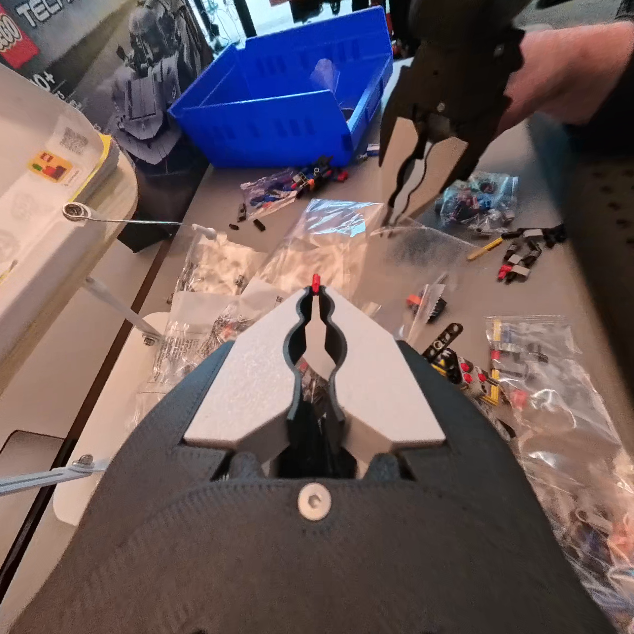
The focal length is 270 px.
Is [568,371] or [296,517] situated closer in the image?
[296,517]

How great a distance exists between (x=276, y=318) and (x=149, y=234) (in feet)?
1.375

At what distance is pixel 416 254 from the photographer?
0.962 feet

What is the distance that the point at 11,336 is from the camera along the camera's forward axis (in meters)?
0.141

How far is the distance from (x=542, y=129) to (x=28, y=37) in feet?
1.835

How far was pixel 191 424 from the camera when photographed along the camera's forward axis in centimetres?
6.7

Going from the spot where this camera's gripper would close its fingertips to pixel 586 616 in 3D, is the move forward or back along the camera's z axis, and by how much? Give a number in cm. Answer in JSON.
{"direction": "back", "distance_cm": 11.2}

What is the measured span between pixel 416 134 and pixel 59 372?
1.646 feet

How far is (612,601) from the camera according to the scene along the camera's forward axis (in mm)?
145

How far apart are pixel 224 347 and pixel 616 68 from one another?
382 mm

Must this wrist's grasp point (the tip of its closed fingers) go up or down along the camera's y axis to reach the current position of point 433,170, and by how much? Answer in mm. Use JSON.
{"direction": "up", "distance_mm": 113}

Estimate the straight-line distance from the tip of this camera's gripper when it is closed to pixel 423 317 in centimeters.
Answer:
14.8

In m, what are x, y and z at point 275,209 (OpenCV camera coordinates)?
(-0.062, -0.158, 0.392)

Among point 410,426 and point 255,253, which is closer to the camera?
point 410,426

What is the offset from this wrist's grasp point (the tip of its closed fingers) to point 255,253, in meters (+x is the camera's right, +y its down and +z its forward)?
(-0.082, -0.070, 0.205)

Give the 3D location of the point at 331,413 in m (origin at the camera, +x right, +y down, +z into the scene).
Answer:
(0.004, 0.027, 0.075)

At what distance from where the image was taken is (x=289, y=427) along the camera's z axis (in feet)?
0.232

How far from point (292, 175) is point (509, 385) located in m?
0.390

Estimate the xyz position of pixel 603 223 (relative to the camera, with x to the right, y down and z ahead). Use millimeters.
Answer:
(252, -82, 233)

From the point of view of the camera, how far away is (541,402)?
197 millimetres

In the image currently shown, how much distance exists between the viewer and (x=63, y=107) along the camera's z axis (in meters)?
0.162

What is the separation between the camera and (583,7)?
1.270 feet

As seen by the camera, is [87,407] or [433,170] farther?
[87,407]

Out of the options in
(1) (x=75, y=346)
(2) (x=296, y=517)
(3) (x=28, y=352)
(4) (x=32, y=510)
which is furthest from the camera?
(1) (x=75, y=346)

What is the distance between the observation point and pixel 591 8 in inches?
15.07

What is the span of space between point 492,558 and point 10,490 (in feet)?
0.942

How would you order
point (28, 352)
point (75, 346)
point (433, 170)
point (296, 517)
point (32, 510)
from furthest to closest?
point (75, 346) → point (32, 510) → point (433, 170) → point (28, 352) → point (296, 517)
